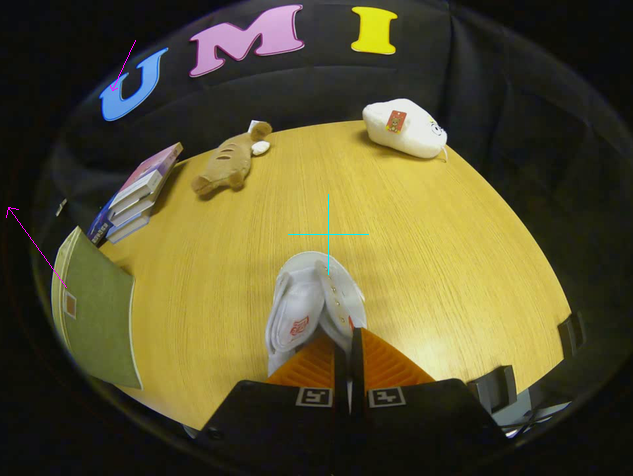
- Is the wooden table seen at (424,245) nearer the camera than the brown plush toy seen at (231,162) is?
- yes
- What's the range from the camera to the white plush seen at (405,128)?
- approximately 13.0 inches
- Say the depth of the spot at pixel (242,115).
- approximately 22.2 inches
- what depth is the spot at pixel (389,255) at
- approximately 9.9 inches
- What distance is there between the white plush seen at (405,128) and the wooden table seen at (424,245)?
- approximately 10.3 inches
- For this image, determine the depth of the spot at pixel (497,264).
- approximately 8.2 inches
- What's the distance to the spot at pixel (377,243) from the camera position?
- approximately 10.6 inches
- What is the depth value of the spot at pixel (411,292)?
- approximately 8.4 inches
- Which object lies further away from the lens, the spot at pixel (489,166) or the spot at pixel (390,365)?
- the spot at pixel (489,166)
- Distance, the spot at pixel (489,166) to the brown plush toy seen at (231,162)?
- approximately 33.7 inches
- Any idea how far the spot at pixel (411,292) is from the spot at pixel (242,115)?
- approximately 28.4 inches
